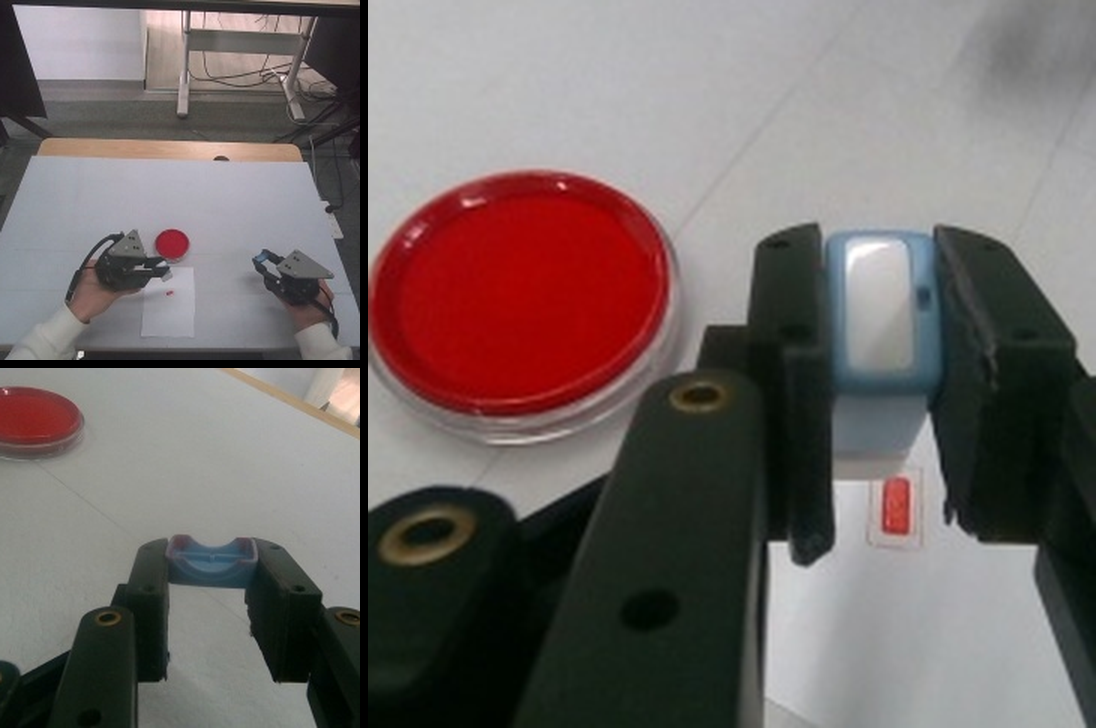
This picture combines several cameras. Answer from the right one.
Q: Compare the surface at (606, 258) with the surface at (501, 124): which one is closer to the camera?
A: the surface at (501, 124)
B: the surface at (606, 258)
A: B
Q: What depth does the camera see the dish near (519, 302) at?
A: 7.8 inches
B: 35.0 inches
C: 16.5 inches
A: A
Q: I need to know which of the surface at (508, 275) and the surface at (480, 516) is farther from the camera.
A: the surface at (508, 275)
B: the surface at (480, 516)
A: A
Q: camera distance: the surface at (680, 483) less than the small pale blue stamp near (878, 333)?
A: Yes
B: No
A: A
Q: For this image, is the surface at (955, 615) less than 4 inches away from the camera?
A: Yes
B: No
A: B
